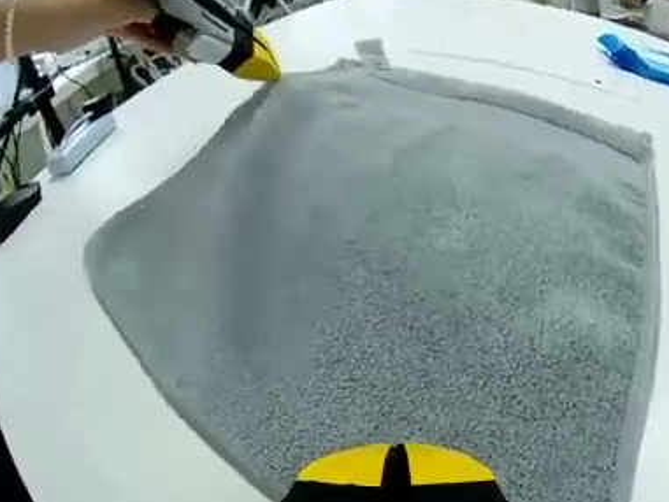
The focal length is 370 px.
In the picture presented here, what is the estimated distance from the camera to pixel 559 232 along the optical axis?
18.3 centimetres

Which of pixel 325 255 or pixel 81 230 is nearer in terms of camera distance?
pixel 325 255

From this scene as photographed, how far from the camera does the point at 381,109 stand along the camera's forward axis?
0.312 metres

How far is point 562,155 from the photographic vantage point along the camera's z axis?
0.762 ft

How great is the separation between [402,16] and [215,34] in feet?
1.706

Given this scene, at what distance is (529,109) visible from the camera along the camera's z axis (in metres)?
0.281

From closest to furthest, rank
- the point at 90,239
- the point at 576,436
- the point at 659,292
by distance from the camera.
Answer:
the point at 576,436 → the point at 659,292 → the point at 90,239

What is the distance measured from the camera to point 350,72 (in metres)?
0.390

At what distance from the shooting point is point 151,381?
0.167 m

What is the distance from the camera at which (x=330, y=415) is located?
0.461 feet

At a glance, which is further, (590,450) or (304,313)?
(304,313)

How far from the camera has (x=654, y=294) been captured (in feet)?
0.466

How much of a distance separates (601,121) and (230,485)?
1.259 feet

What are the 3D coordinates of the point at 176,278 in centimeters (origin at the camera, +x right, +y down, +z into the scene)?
(-9.7, 1.5, 21.3)

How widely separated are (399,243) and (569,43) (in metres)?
0.536

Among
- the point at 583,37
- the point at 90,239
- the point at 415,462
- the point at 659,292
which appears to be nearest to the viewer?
the point at 415,462

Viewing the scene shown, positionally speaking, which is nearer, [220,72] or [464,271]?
[464,271]

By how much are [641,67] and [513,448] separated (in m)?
0.540

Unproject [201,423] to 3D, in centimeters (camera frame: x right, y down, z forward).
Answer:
(-6.3, 7.6, 14.8)

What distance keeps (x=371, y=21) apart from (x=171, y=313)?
24.62 inches

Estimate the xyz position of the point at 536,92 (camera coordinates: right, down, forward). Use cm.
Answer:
(19.6, -16.6, 31.0)

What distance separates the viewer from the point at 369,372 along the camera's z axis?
150 mm

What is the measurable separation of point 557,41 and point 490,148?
1.323 ft
